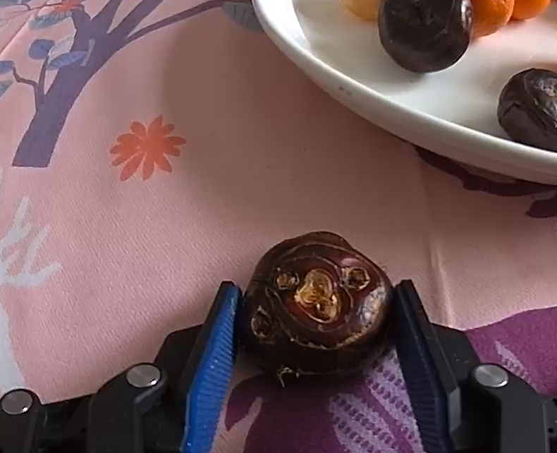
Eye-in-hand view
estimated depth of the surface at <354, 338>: 10 cm
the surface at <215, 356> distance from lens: 9 cm
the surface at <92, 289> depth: 14 cm
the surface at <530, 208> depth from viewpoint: 14 cm
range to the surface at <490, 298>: 12 cm
